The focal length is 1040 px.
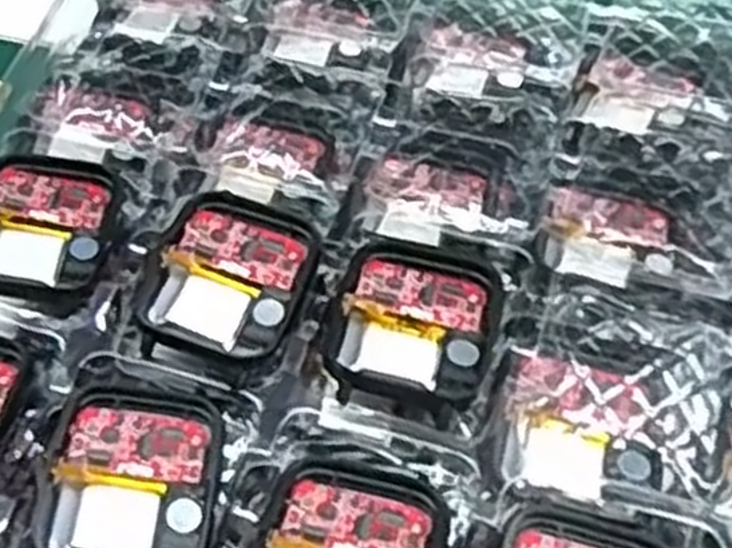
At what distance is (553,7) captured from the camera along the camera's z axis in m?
0.317

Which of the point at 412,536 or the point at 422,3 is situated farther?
the point at 422,3

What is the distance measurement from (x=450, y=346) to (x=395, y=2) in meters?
0.124

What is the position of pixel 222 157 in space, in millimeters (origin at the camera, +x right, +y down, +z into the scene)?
(-40, -33, 285)

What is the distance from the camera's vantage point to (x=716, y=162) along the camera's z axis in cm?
28.6

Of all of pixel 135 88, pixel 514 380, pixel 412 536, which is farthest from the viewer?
pixel 135 88

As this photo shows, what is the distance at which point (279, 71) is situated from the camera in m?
0.303

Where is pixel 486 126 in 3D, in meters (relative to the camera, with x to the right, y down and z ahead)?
(0.033, -0.042, 0.293)

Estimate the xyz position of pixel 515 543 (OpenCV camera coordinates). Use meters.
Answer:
(0.030, 0.056, 0.227)

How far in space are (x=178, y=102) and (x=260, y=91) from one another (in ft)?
0.079

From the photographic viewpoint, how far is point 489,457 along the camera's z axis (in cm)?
24.8

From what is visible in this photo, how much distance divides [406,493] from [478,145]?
0.342 feet

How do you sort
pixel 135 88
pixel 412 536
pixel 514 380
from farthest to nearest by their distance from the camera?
1. pixel 135 88
2. pixel 514 380
3. pixel 412 536

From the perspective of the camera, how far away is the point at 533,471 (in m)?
0.247

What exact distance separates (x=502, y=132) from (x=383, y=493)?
0.365ft

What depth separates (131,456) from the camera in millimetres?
232

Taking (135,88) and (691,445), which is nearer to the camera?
(691,445)

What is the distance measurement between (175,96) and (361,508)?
134 millimetres

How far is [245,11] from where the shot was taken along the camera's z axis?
31.4cm

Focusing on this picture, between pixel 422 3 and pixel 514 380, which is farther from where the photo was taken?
pixel 422 3

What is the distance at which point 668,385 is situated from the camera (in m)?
0.250

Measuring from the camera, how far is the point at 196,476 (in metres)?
0.232

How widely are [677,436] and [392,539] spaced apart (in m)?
0.070
